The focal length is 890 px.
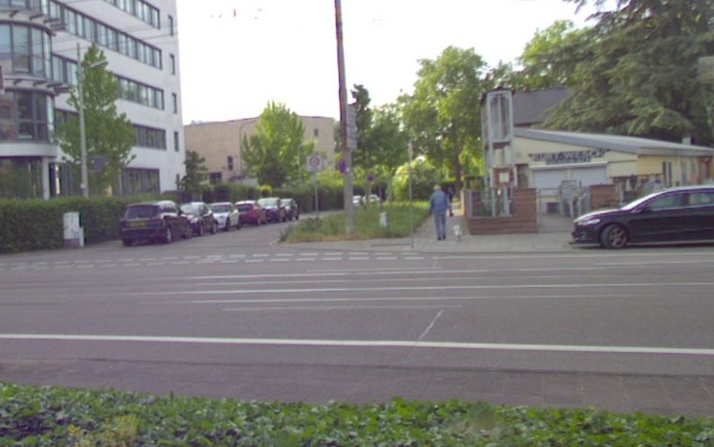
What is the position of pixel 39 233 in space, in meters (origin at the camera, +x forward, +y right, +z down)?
(31.36, -11.63, 0.38)

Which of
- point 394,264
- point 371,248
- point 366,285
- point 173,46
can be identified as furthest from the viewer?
point 173,46

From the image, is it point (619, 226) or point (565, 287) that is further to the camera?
point (619, 226)

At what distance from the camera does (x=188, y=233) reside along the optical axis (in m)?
36.3

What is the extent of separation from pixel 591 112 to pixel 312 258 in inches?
2207

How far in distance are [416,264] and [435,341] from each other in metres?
11.3

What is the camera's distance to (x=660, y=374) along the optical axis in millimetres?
8958

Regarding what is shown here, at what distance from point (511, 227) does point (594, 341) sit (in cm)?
1965

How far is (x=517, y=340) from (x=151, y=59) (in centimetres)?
5982

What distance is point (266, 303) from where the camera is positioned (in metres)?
14.6

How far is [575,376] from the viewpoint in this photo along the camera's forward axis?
8.30 meters

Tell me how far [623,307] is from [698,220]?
12.9m

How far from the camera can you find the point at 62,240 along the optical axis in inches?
1286

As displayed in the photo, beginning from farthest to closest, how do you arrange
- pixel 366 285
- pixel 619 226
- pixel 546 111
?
pixel 546 111
pixel 619 226
pixel 366 285

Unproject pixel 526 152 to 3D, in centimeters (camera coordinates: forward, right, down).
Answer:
(4604, 786, -338)

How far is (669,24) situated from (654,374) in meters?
78.3

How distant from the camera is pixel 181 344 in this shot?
10872 mm

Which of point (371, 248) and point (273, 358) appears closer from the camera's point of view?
point (273, 358)

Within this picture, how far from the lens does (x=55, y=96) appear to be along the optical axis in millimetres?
43233

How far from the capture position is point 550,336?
430 inches

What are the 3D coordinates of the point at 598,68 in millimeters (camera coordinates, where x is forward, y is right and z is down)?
(77034, 18632, -12080)

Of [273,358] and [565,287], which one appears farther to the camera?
[565,287]

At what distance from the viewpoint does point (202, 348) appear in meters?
10.8
